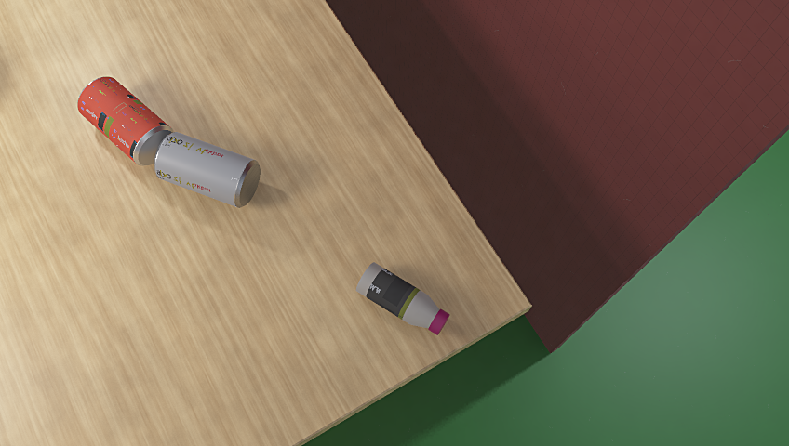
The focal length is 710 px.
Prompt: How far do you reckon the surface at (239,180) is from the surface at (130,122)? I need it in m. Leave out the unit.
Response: 0.168

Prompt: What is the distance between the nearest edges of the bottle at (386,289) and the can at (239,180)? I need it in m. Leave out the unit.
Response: 0.186

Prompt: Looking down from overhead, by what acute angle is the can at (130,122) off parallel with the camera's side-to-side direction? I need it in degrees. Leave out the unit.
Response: 41

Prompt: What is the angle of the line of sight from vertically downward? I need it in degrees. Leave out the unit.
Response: 22

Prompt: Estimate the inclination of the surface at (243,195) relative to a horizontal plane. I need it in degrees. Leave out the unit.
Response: 89

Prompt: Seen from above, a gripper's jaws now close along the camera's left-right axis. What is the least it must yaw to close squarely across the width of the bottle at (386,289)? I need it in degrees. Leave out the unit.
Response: 58

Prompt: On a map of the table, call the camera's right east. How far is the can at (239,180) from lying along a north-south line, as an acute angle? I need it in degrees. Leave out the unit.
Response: 70

